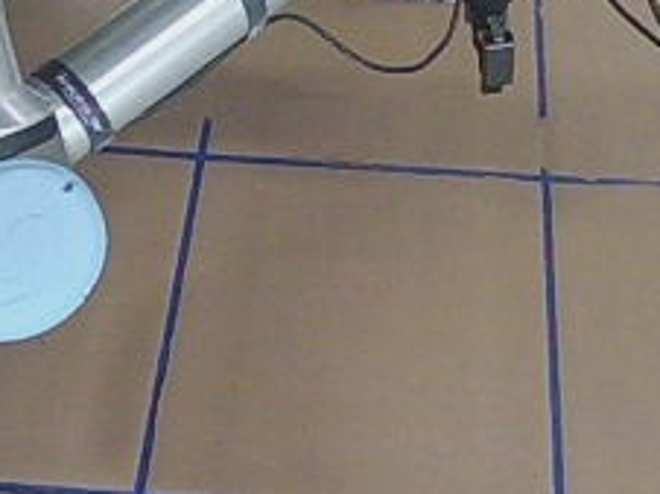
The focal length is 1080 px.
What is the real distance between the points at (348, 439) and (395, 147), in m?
0.365
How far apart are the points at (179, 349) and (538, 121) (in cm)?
50.4
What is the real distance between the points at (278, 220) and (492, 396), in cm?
30.5
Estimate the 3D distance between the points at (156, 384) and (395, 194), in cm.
34.1
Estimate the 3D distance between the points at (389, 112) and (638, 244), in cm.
32.8
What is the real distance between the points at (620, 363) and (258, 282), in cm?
38.7
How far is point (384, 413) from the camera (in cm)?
107.1
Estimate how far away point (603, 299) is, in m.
1.146
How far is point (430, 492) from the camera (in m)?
1.027
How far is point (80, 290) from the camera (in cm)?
67.3
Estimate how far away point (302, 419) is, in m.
1.068
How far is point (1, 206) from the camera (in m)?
0.627
